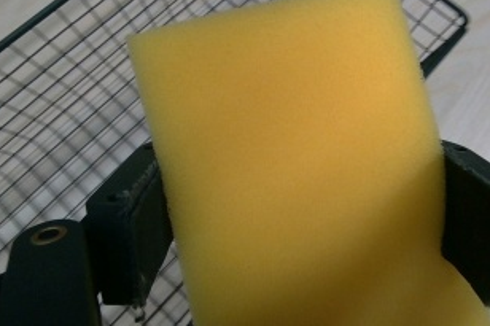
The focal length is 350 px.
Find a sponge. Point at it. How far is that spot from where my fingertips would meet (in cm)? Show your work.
Where the fingertips would meet: at (298, 158), depth ≈ 11.4 cm
Sponge: at (290, 159), depth ≈ 7.7 cm
Forward = object depth − fingertip depth = 7.7 − 11.4 = -3.7 cm
Right of the fingertips ≈ -0.5 cm
Down from the fingertips ≈ -0.2 cm
Straight-line distance = √(forward² + right² + down²) = √((-3.7)² + (-0.5)² + (-0.2)²) = 3.7 cm
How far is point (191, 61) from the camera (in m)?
0.08
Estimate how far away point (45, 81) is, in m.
0.23
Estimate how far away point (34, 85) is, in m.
0.23
